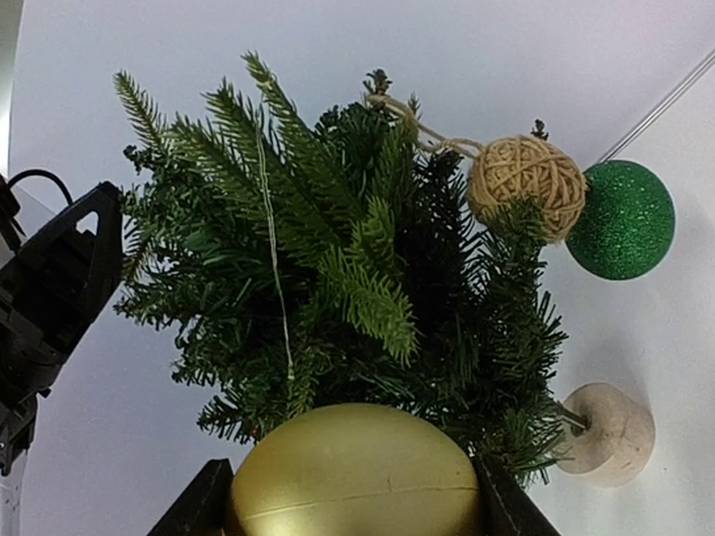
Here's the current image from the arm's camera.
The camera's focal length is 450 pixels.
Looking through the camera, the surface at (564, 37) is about 0.46 metres away.
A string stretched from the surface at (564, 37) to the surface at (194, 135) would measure 0.47 metres.
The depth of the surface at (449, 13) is 0.48 metres.
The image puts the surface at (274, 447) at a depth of 0.08 metres.
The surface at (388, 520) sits 0.07 metres from the camera.
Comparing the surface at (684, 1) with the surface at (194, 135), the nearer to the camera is the surface at (194, 135).
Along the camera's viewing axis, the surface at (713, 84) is 0.37 metres out.
